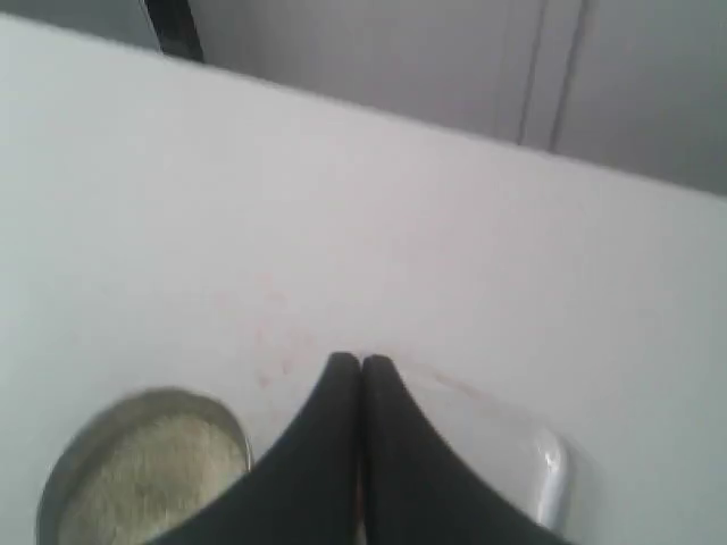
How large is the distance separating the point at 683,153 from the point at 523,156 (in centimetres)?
46.0

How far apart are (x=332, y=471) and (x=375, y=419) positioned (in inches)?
0.75

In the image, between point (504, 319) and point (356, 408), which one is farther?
point (504, 319)

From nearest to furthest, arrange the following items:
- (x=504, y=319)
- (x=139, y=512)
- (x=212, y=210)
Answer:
(x=139, y=512) → (x=504, y=319) → (x=212, y=210)

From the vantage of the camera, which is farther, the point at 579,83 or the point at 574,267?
the point at 579,83

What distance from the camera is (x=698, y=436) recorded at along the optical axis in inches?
17.76

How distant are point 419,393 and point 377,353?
40.7cm

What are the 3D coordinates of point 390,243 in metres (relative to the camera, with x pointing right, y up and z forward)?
(0.031, 0.005, 0.628)

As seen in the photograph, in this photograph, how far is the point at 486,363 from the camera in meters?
0.511

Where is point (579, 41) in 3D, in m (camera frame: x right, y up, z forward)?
(0.371, 0.352, 0.963)

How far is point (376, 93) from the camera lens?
1.237 meters

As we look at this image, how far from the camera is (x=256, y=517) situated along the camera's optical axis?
0.197 ft

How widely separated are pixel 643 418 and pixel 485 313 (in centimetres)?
15.9

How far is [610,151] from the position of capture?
1.071 metres

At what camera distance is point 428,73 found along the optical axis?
1.140m

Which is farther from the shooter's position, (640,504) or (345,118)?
(345,118)

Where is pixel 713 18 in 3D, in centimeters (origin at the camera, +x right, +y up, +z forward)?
(52.7, 34.4, 84.5)

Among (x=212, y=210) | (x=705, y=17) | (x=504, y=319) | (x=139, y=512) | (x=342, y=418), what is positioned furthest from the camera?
(x=705, y=17)

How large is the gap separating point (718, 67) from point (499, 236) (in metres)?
0.553

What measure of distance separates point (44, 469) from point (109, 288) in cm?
19.8

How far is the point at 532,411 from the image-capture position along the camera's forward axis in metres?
0.475

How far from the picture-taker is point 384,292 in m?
0.578

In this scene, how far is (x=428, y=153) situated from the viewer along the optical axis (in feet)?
2.438
